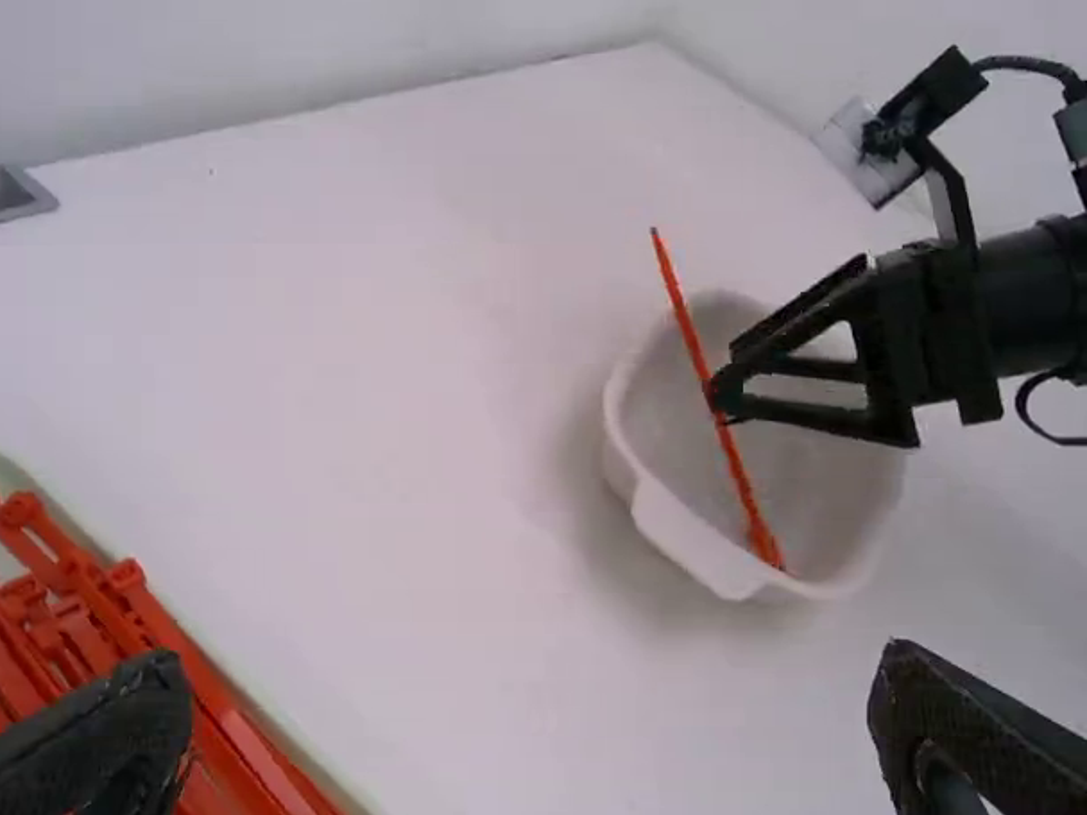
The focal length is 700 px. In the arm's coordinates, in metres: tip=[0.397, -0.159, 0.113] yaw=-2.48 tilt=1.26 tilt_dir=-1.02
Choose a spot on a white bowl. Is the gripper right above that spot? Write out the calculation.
White bowl: at (826, 488)
Spot straight below the gripper: below the picture
Gap right in the picture ≈ 0.220 m
Gap up in the picture ≈ 0.206 m
Picture right, in the arm's axes = (cos(yaw), sin(yaw)) = (cos(-2.48), sin(-2.48)) = (-0.789, -0.614)
Picture up, in the arm's axes = (-sin(yaw), cos(yaw)) = (0.614, -0.789)
Move = gap right * picture right + gap up * picture up = 0.220 * (-0.789, -0.614) + 0.206 * (0.614, -0.789) = (-0.047, -0.298) m
New position = tip + move = (0.397, -0.159) + (-0.047, -0.298) = (0.350, -0.457) m
Distance to move = sqrt((-0.047)^2 + (-0.298)^2) = 0.302 m
Lined up (within 0.02 m)? 0.302 >= 0.02, so no
